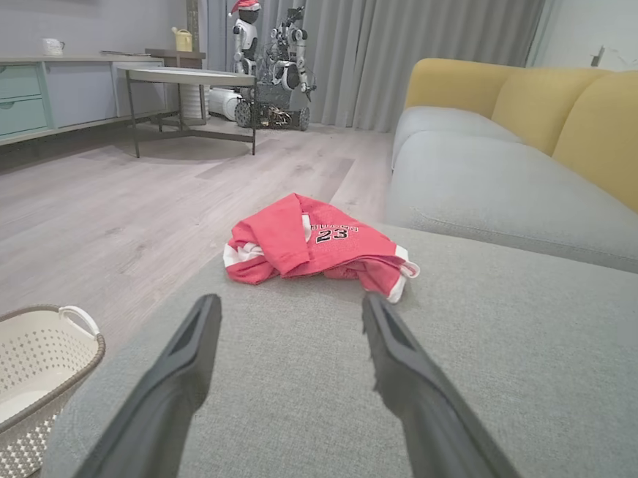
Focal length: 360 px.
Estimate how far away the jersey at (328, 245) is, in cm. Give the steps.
True span ≈ 19.8 cm
Edges: (232, 233), (407, 256)
Span in the image = √((407 − 232)² + (256 − 233)²) = 177 px
Distance from the camera = focal length × true span ÷ span in the image = 360 × 19.8 ÷ 177 = 40.3 cm
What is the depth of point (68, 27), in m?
2.110
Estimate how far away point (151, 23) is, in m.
2.761
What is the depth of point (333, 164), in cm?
235.1
